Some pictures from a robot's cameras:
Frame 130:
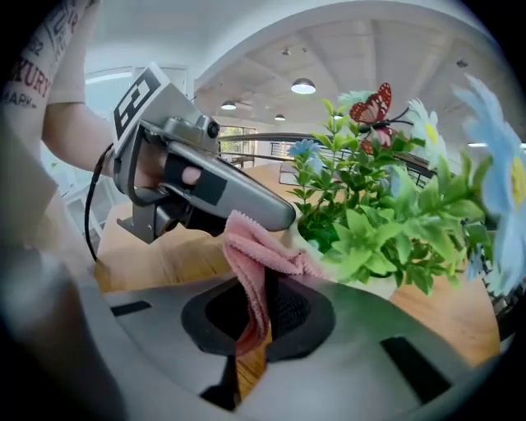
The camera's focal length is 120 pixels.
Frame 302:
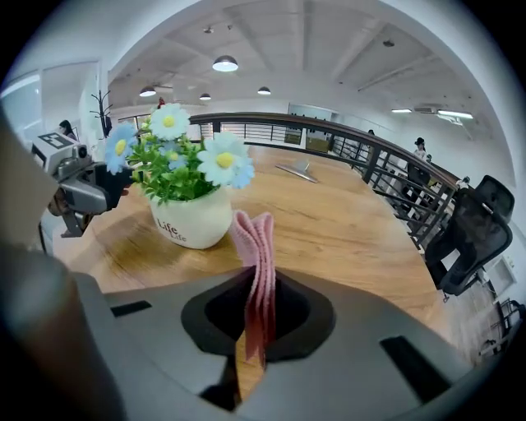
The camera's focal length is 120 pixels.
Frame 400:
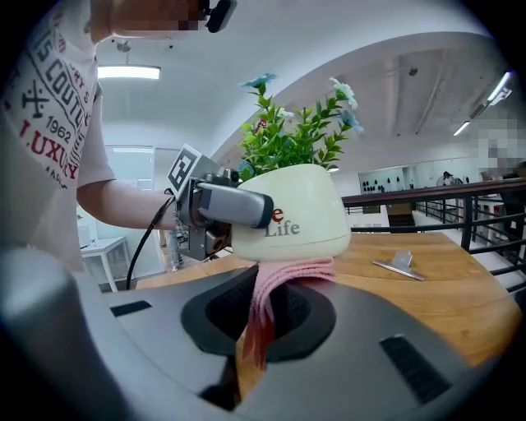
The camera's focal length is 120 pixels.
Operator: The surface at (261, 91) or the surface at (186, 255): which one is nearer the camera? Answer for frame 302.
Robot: The surface at (186, 255) is closest.
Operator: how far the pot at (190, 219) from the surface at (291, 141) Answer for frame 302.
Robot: The distance is about 5691 millimetres.
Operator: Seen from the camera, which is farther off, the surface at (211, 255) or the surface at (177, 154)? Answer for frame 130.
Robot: The surface at (211, 255) is farther.
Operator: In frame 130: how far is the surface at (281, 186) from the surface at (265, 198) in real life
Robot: It comes to 323 millimetres.
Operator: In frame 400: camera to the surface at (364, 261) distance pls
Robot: It's 336 millimetres away.
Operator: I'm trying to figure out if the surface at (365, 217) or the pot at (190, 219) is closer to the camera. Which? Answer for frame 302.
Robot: That would be the pot at (190, 219).
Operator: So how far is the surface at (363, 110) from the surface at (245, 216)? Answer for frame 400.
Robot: I'd say 4676 millimetres.
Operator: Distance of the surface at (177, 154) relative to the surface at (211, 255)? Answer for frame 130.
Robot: I'd say 146 millimetres.
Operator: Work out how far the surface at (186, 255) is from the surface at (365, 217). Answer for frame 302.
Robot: I'd say 364 millimetres.
